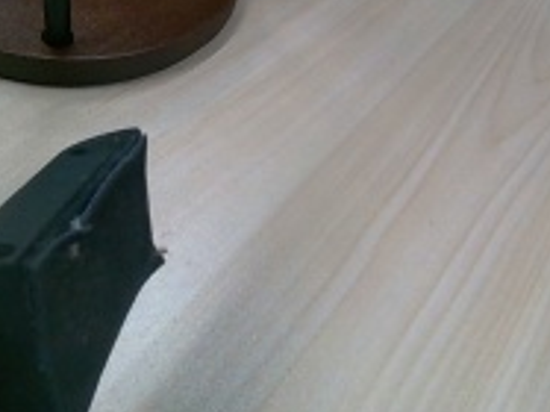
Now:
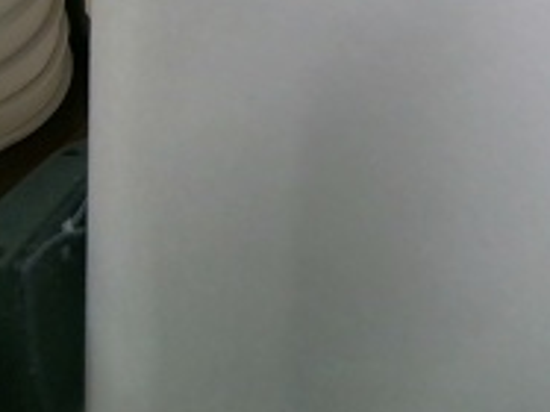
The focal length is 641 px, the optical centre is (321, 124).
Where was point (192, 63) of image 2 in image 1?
out of view
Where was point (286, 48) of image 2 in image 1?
out of view
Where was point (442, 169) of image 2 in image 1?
out of view
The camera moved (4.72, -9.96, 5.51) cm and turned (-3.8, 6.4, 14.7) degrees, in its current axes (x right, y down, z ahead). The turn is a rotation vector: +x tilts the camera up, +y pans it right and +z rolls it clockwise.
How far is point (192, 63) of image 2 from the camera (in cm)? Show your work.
Match in image 1: out of view, so can't triangulate
Estimated depth ≈ 5.5 cm
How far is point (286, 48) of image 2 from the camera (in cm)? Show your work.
Match in image 1: out of view, so can't triangulate
Estimated depth ≈ 5.2 cm
